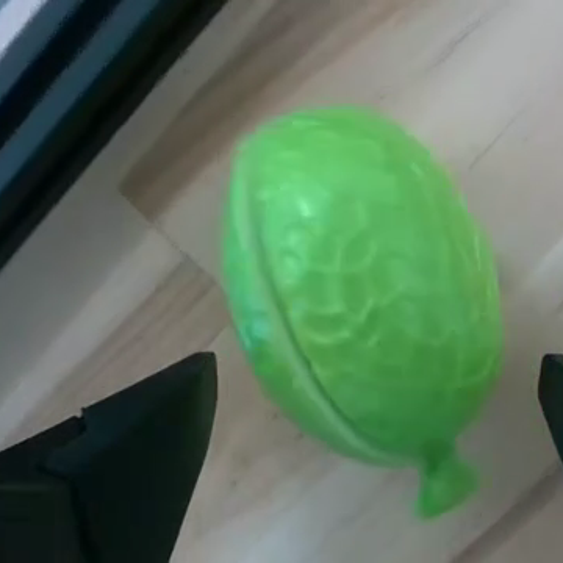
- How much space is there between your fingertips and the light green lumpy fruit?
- About 3.2 centimeters.
